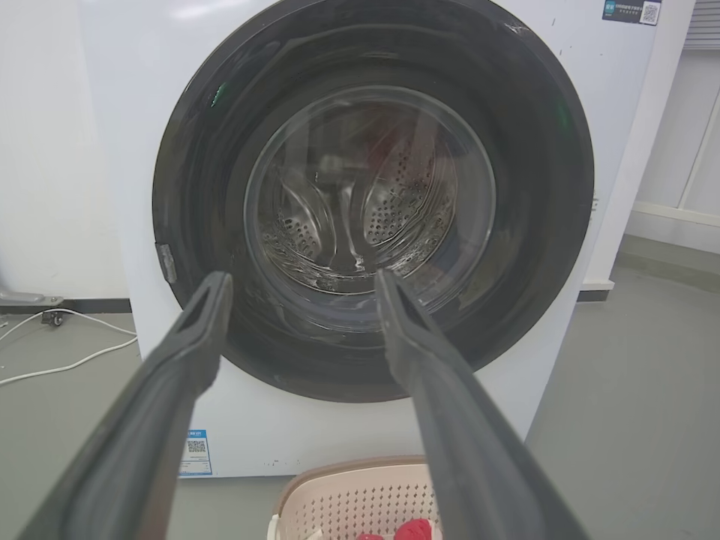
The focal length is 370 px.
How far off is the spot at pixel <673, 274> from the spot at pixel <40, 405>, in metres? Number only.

2.115

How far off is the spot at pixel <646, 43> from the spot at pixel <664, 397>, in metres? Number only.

0.847

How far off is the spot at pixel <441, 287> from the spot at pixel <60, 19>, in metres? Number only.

1.002

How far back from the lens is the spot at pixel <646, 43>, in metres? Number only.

0.413

